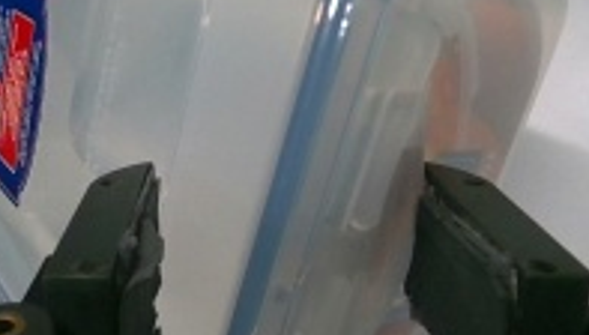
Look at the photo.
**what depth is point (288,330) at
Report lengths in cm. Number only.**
9

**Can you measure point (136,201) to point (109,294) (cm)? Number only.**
2

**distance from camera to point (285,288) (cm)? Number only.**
8

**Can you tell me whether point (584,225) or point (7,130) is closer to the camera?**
point (584,225)

